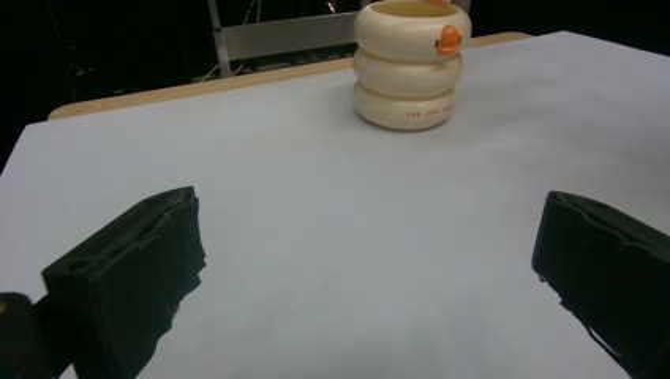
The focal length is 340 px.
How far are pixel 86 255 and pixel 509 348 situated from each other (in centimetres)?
17.8

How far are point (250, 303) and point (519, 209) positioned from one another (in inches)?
7.51

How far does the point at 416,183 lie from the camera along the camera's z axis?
0.265m

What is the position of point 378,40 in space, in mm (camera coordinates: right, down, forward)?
(36, -125, 285)

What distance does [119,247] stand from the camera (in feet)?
0.206

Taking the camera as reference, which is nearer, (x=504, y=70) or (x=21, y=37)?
(x=504, y=70)

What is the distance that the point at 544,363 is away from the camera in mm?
158

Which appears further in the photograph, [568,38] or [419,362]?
[568,38]

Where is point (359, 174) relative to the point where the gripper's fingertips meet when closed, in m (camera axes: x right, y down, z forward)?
(0.010, -0.020, 0.162)

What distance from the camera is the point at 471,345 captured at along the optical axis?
166 millimetres

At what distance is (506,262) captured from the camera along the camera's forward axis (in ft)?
0.671

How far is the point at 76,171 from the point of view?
0.282m

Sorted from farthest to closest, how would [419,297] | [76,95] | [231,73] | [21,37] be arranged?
[231,73]
[76,95]
[21,37]
[419,297]

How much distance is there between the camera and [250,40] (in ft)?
5.503

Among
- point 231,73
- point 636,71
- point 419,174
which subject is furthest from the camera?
point 231,73

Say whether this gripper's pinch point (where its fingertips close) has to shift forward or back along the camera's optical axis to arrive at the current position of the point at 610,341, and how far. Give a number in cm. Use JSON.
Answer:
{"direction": "back", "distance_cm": 4.2}

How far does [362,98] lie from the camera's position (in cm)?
33.1

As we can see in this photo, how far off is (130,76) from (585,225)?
6.587 feet

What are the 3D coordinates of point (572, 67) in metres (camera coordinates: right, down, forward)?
(0.325, -0.168, 0.465)

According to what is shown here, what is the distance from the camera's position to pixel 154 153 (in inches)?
11.92

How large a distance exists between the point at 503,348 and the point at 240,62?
1875 mm

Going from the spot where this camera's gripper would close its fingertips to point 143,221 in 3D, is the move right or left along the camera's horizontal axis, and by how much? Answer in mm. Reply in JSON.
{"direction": "left", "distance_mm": 49}

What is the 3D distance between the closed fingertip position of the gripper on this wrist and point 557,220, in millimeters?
54

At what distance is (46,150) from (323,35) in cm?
172.1

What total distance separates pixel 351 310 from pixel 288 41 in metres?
1.807

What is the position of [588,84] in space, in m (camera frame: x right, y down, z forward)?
(0.311, -0.129, 0.417)

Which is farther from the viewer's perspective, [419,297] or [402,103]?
[402,103]
